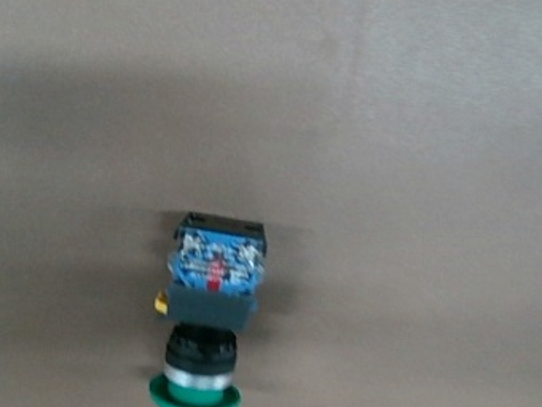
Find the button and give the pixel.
x=204, y=315
